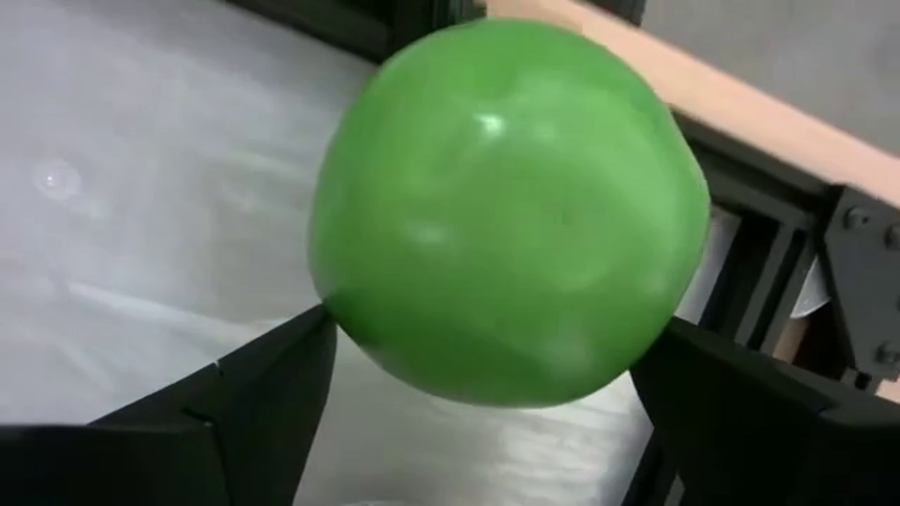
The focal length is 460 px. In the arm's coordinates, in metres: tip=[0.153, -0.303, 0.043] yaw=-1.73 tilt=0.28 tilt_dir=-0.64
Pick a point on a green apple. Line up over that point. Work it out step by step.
Green apple: pixel (508, 211)
Spot straight below the gripper: (492, 328)
Error right in the picture ≈ -0.006 m (as if seen from straight overhead; perspective puts the point's pixel right of the landing spot)
Error up in the picture ≈ 0.028 m
Picture right, in the arm's axes = (cos(yaw), sin(yaw)) = (cos(-1.73), sin(-1.73)) = (-0.159, -0.987)
Picture up, in the arm's axes = (-sin(yaw), cos(yaw)) = (0.987, -0.159)
Move = error right × picture right + error up × picture up = -0.006 × (-0.159, -0.987) + 0.028 × (0.987, -0.159) = (0.029, 0.001) m
Target = tip + move = (0.153, -0.303) + (0.029, 0.001) = (0.182, -0.302) m
Distance to move = √(0.029² + 0.001²) = 0.029 m
Lined up to begin with (within 0.02 m)? 0.029 ≥ 0.02, so no
